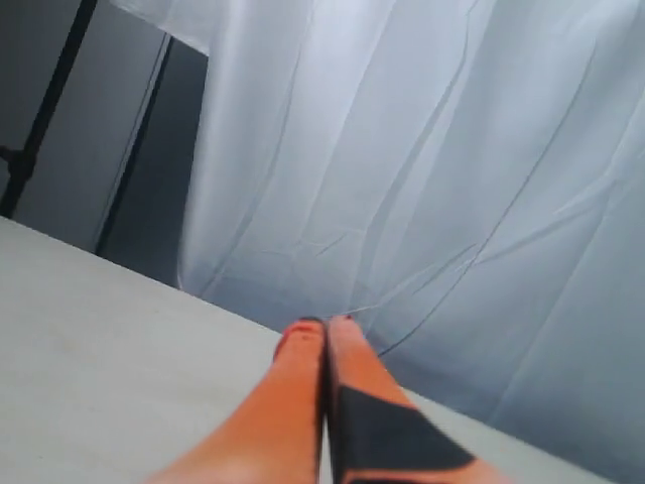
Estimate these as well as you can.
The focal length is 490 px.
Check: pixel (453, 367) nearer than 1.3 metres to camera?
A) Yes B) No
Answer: A
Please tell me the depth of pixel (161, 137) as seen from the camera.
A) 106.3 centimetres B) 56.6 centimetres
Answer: A
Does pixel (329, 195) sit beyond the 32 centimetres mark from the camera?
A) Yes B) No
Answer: A
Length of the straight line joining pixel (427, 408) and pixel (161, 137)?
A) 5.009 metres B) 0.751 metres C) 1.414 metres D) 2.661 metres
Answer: B
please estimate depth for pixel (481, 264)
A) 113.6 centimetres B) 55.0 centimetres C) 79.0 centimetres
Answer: C
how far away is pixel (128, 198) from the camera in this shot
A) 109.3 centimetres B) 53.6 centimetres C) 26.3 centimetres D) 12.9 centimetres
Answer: A
